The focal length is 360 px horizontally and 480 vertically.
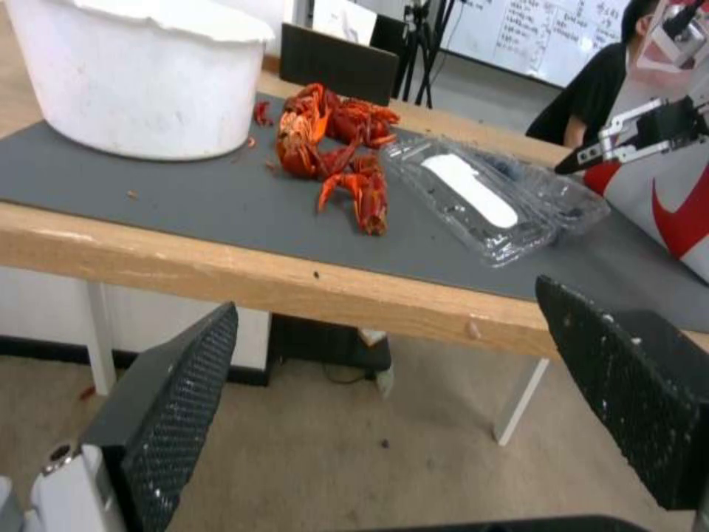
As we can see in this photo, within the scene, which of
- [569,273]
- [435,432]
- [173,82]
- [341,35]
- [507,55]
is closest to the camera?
[173,82]

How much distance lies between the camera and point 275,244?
26.7cm

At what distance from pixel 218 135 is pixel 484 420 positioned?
1.247 meters

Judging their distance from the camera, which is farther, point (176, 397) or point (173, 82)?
point (173, 82)

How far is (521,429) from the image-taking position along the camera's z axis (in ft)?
4.329

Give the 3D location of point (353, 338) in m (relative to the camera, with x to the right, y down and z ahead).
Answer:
(-0.002, 0.195, 1.353)

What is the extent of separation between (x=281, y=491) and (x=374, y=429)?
0.338 metres

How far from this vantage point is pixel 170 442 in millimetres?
78

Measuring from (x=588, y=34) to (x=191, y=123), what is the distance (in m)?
3.198

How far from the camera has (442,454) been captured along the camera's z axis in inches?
45.70

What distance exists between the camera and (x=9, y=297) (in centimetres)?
102.3

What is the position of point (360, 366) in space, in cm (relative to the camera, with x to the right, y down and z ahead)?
(2.4, 26.4, 129.1)

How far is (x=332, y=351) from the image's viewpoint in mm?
1293

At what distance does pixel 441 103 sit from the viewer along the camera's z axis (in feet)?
9.823

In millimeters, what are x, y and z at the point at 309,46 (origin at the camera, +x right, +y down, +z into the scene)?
(-85, -319, 687)

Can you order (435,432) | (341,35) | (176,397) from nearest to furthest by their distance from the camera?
(176,397)
(341,35)
(435,432)

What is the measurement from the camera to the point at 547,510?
43.58 inches

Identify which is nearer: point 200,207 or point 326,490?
point 200,207

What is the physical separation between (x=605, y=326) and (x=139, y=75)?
32.2 centimetres

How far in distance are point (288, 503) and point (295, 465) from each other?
0.093 metres

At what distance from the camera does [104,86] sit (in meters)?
0.278

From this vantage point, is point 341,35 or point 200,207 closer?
point 200,207

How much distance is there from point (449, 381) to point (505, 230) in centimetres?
114.6
